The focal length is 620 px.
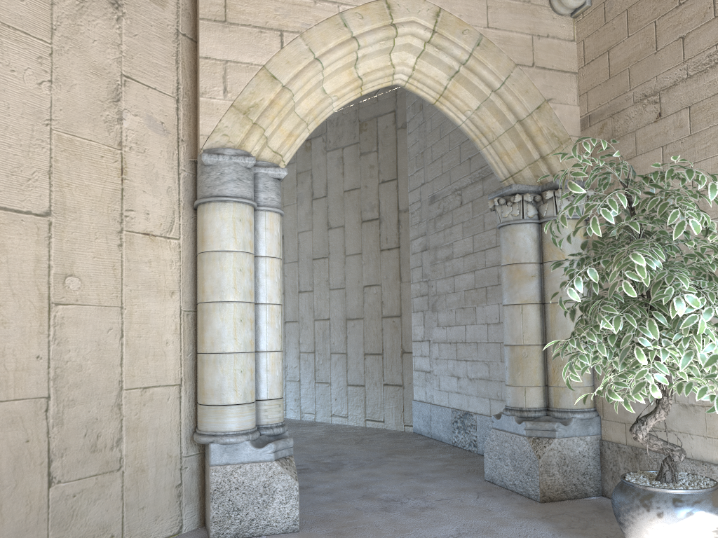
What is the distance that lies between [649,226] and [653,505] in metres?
1.44

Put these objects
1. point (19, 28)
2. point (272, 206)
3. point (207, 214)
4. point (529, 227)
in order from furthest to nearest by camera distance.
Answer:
point (529, 227), point (272, 206), point (207, 214), point (19, 28)

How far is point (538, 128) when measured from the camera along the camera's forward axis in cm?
347

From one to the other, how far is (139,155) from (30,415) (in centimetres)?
118

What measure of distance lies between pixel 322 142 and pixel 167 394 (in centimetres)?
458

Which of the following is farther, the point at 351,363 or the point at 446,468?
the point at 351,363

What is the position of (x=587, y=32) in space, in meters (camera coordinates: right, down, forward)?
(1.29, -1.50, 3.51)

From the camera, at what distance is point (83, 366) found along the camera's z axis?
96.4 inches

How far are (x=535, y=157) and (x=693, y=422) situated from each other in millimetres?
1630

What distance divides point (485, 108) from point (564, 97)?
1.50 ft

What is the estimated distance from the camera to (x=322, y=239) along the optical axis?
6779mm

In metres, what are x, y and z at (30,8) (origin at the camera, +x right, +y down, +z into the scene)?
(-1.23, -1.09, 2.33)

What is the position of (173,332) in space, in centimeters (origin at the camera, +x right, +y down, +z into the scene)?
(-85, 16, 286)

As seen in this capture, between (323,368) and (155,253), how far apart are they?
13.3 feet

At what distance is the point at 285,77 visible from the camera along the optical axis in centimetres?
303

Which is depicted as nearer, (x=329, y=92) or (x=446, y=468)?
(x=329, y=92)

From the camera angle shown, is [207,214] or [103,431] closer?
[103,431]

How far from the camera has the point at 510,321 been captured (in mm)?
3552

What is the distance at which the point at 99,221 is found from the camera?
2547mm

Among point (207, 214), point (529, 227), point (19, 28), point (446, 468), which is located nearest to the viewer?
point (19, 28)

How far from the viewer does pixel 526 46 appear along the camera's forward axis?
3.49 metres

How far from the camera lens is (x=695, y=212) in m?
2.13

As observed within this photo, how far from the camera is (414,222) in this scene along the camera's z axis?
5825 millimetres
